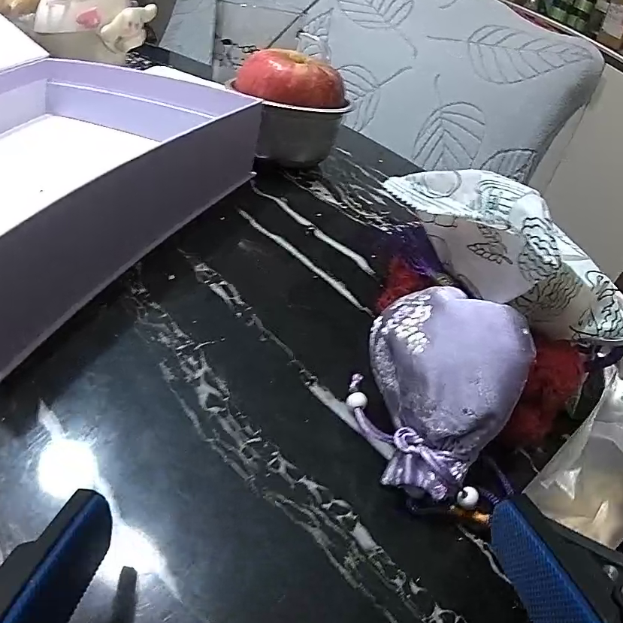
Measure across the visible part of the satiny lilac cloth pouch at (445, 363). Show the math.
Actual size ~ 6.8 cm
Endpoints: (403, 487), (468, 297)
Size in the image = sqrt((468 - 403)**2 + (487 - 297)**2) = 201 px
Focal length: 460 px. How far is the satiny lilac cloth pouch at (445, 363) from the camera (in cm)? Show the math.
Depth = focal length * actual size / size in the image = 460 * 6.8 / 201 = 15.6 cm
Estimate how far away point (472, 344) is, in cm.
14.3
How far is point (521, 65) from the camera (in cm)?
39.3
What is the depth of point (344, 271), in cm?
24.9
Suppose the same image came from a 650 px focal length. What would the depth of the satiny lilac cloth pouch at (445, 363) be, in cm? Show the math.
Depth = focal length * actual size / size in the image = 650 * 6.8 / 201 = 22.0 cm
